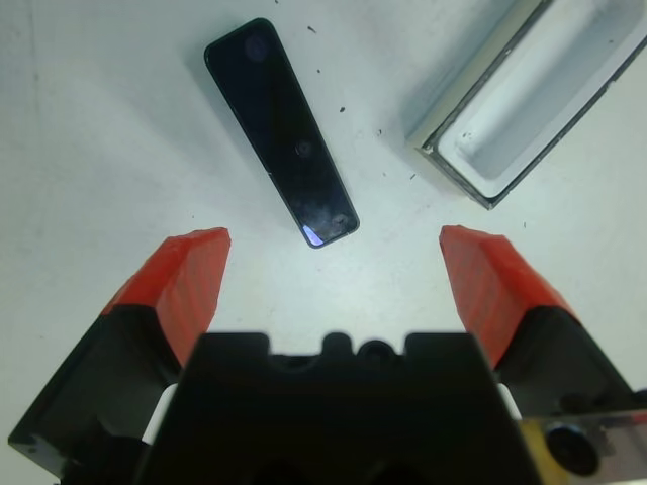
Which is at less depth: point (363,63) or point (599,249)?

point (363,63)

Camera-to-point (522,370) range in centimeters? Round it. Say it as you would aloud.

eight centimetres

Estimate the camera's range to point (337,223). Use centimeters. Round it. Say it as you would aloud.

fourteen centimetres

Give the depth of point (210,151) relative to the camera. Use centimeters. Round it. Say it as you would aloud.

thirteen centimetres

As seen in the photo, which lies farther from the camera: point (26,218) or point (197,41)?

point (26,218)

